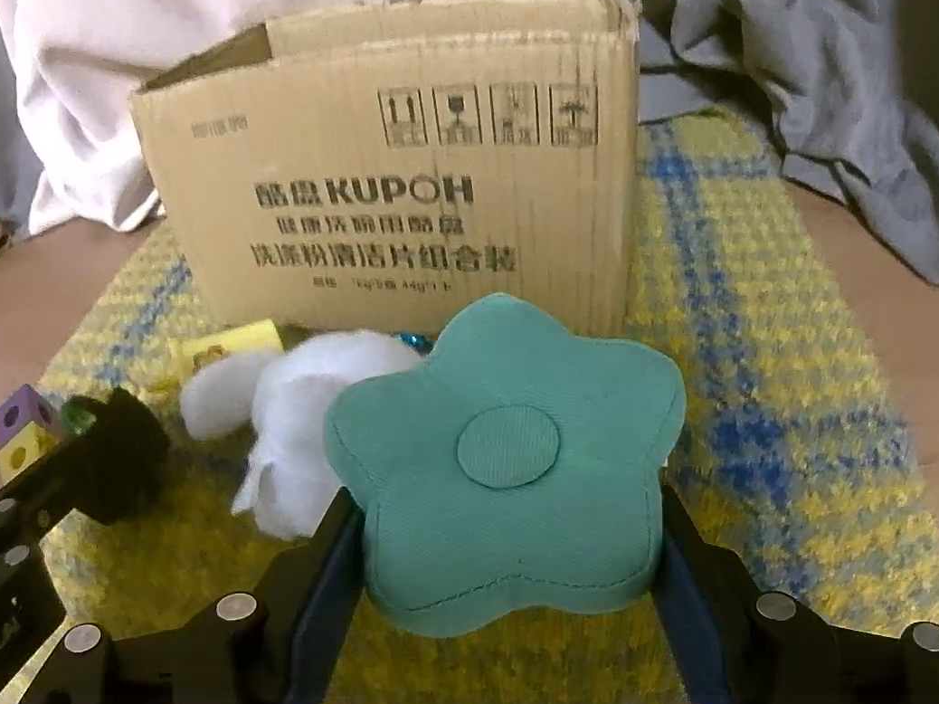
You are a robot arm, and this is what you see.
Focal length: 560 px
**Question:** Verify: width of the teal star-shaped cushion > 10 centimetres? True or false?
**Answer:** false

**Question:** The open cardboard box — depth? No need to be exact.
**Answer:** 22 centimetres

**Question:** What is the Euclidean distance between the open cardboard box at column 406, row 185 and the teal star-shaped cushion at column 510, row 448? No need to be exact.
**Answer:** 15 centimetres

